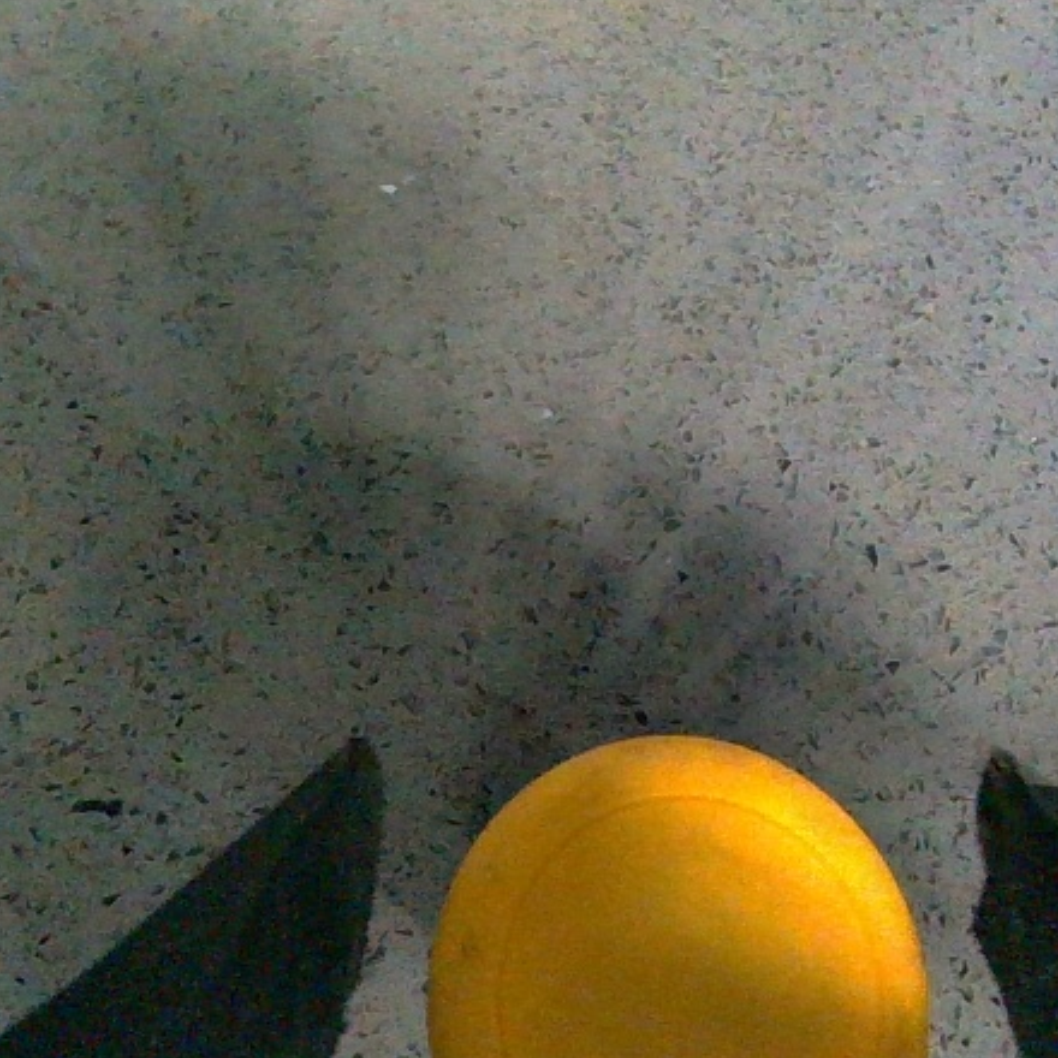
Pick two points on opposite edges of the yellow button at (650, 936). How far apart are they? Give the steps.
Real span ~ 3.7 cm
Opposite edges: (436, 936), (914, 936)
Span in the image = 914 - 436 = 478 px
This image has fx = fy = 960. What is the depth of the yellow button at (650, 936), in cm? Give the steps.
Distance = focal length * real span / span in the image = 960 * 3.7 / 478 = 7.4 cm
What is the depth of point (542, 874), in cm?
7.1
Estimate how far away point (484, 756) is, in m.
0.15
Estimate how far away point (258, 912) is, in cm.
7.4
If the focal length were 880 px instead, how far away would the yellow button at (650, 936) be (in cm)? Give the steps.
Distance = focal length * real span / span in the image = 880 * 3.7 / 478 = 6.8 cm
